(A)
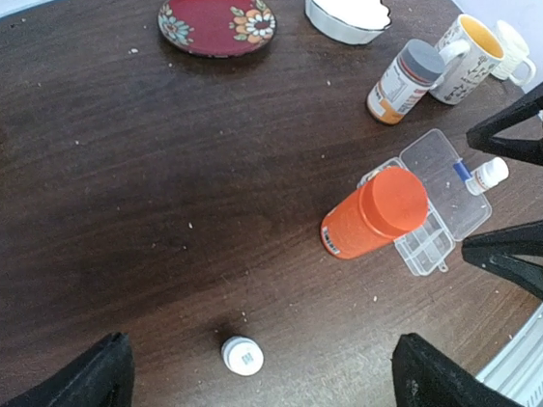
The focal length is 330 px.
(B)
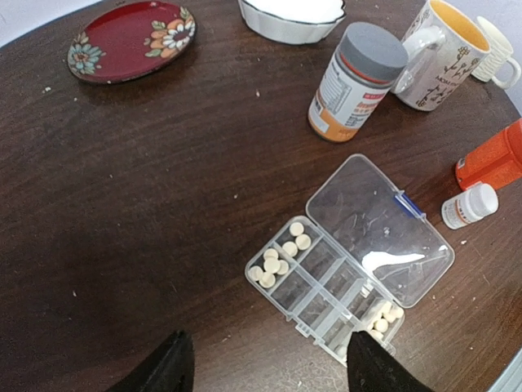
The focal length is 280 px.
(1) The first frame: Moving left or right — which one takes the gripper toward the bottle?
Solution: Right.
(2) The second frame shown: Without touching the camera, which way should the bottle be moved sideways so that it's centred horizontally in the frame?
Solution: Left.
